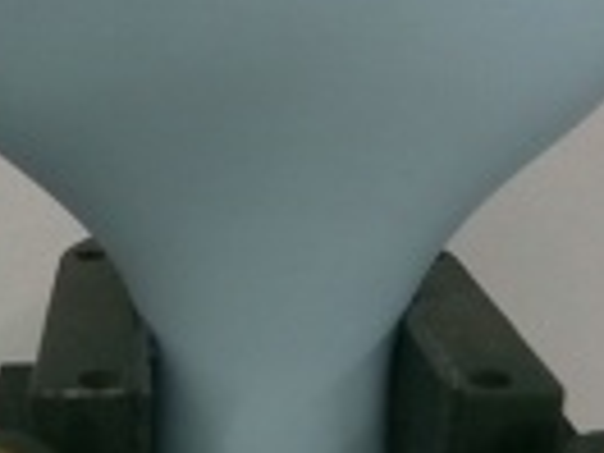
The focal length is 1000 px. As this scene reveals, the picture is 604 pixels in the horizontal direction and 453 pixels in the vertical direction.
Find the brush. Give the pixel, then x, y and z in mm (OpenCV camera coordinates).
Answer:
[272, 38], at (-2, -13, 70)

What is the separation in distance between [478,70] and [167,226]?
26 mm

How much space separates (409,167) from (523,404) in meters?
0.02

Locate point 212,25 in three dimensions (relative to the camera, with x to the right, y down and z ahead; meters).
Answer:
(-0.006, -0.014, 0.069)

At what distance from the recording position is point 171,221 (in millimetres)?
78

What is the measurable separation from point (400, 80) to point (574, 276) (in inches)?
4.95

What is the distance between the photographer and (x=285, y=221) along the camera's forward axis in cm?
7.7

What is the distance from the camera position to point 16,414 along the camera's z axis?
85 mm

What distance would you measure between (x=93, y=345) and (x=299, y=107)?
2.6 centimetres

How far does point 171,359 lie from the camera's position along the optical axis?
8.4cm

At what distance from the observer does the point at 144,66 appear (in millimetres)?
71

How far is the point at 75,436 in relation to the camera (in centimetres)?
7.4

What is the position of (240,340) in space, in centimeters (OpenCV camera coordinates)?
(-0.5, 0.9, 8.2)

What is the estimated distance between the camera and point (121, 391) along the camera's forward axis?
0.243 feet

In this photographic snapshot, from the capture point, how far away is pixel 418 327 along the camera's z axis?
0.281ft
